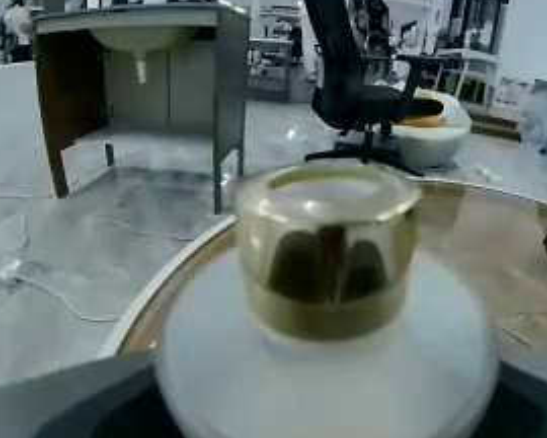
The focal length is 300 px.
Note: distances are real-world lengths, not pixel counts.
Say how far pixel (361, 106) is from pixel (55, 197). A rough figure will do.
1.4 metres.

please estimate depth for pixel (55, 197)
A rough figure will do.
1.3 metres.

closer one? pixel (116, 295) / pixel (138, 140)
Pixel (116, 295).

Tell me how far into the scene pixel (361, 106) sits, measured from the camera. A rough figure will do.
1.2 metres.

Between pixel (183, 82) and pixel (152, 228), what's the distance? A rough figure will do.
0.7 metres.

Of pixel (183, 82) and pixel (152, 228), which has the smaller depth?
Pixel (152, 228).

